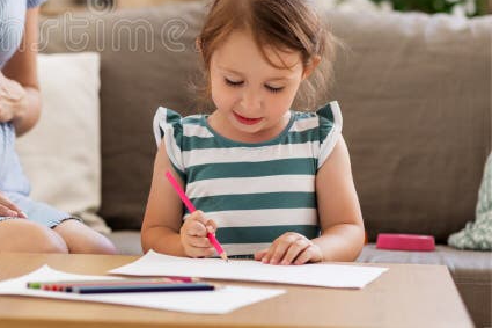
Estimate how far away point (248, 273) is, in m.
2.688
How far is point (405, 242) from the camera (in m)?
3.509
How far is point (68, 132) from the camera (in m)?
3.769
